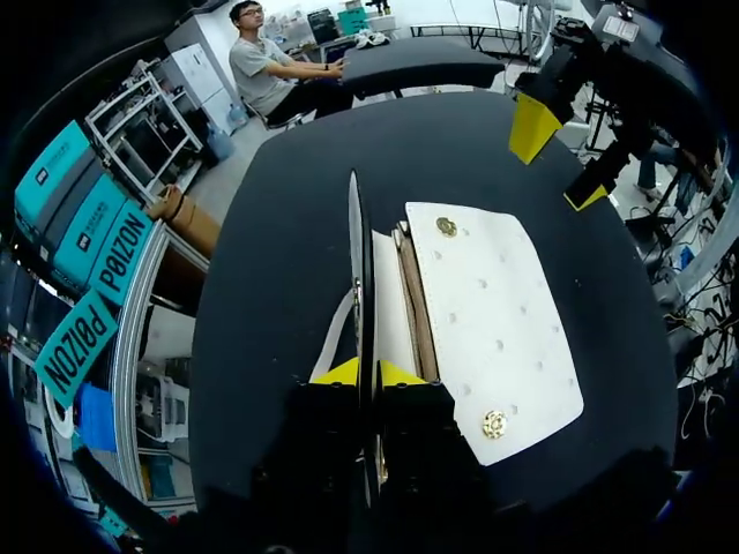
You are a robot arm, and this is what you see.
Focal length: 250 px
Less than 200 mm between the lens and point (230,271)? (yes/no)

No.

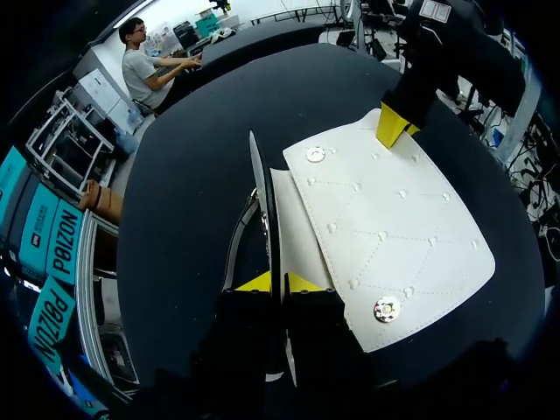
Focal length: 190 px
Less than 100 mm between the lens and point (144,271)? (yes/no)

No.

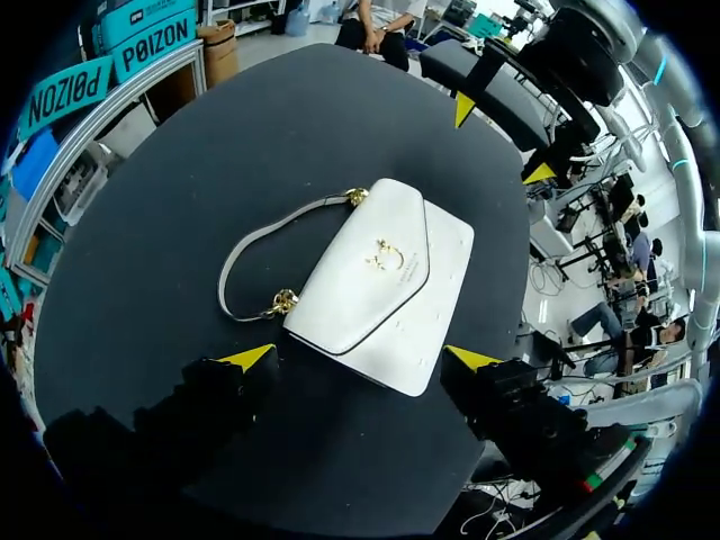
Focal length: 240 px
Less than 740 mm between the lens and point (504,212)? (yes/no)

Yes.

